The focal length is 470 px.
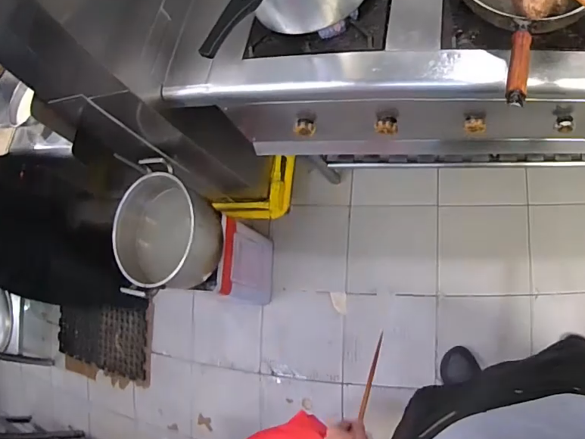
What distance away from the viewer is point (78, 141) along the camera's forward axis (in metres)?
1.450

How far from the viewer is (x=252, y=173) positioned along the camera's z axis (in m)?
1.385

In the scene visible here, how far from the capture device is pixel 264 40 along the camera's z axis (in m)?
0.894

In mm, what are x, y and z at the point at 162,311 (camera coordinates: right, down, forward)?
(-505, 338, 1677)

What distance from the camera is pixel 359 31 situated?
0.827 m

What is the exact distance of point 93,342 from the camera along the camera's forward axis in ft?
5.759

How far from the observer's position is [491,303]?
4.343 ft

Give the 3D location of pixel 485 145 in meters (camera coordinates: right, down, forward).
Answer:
(0.572, -0.220, 1.287)

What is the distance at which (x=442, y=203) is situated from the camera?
1.448m

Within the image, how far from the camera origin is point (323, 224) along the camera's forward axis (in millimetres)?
1600

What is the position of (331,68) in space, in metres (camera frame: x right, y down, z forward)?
(0.077, -0.335, 1.009)

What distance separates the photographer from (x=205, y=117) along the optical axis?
47.67 inches
